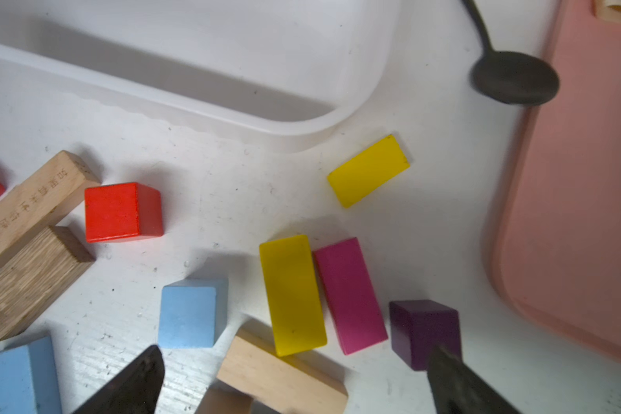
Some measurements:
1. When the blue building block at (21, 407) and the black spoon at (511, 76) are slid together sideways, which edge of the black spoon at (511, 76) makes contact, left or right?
left
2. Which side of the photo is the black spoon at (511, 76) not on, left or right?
left
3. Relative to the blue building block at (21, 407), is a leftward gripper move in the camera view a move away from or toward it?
toward
